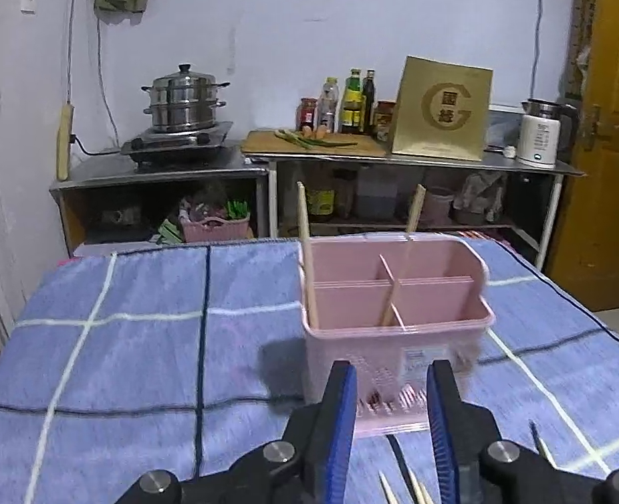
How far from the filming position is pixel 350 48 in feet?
4.916

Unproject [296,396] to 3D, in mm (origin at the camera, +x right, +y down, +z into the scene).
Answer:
(-16, 133, 367)

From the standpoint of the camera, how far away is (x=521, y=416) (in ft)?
1.058

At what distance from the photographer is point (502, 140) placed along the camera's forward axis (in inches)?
56.59

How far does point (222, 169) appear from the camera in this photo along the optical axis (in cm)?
118.1

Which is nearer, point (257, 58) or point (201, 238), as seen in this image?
point (201, 238)

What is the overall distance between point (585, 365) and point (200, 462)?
41.0cm

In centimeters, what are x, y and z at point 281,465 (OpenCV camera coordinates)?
(-0.7, 4.2, 7.5)

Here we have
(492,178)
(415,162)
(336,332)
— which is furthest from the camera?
(492,178)

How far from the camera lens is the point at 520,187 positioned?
162.9 cm

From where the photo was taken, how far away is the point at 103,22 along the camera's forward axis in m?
1.360

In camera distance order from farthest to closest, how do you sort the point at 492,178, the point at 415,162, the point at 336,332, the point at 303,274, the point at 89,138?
1. the point at 492,178
2. the point at 89,138
3. the point at 415,162
4. the point at 303,274
5. the point at 336,332

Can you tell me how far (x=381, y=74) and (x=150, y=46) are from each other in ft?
3.168

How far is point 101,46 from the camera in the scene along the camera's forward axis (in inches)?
53.99

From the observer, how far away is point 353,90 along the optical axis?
1521 millimetres

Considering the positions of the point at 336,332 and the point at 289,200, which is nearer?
the point at 336,332

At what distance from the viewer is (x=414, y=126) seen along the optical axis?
1.212 metres

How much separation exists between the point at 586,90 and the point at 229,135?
1.418 m

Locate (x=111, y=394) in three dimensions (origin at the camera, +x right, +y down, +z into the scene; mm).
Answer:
(-204, 135, 359)

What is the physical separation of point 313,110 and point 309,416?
1.588 meters

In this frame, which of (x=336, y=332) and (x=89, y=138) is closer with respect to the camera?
(x=336, y=332)

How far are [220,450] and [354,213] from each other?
54.93 inches

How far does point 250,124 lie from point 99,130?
62.9cm
